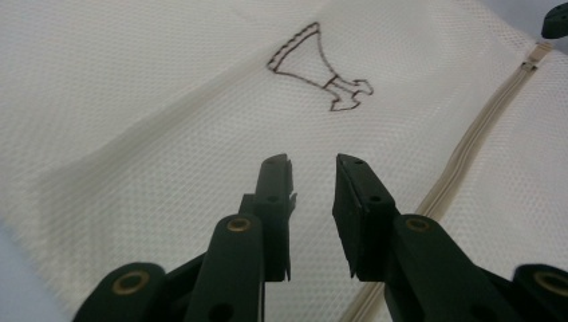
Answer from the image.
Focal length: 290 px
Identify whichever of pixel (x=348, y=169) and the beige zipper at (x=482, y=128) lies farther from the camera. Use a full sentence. Between pixel (x=348, y=169) and the beige zipper at (x=482, y=128), the one lying at greater depth is the beige zipper at (x=482, y=128).
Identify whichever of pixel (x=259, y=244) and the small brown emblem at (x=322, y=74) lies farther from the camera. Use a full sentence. Between pixel (x=259, y=244) and the small brown emblem at (x=322, y=74), the one lying at greater depth is the small brown emblem at (x=322, y=74).
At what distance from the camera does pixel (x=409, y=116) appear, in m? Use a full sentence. The camera sees pixel (x=409, y=116) at a depth of 0.226m.
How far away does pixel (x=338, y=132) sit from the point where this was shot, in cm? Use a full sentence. Measured from the camera, pixel (x=338, y=132) is 20.5cm away.
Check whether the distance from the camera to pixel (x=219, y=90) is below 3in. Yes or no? no
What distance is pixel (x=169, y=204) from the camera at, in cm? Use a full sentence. The estimated depth of pixel (x=169, y=204) from the camera is 16.3cm.
